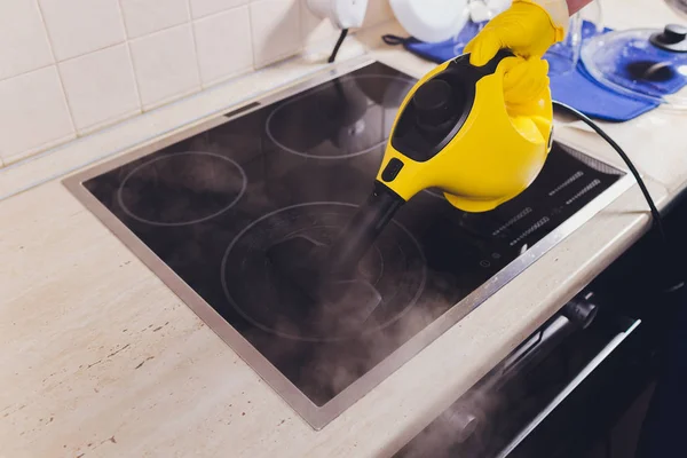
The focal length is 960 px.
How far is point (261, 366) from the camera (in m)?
1.122
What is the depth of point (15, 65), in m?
1.334
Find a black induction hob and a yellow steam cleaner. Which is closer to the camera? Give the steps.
Black induction hob: pixel (308, 199), depth ~ 137.6 cm
Yellow steam cleaner: pixel (453, 150), depth ~ 119.0 cm
Depths: 119.0 < 137.6
Closer to the camera: yellow steam cleaner
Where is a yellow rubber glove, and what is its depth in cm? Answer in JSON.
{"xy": [524, 81], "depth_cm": 122.3}
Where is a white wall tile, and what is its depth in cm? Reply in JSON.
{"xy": [100, 87], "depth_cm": 144.5}
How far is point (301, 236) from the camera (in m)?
1.294
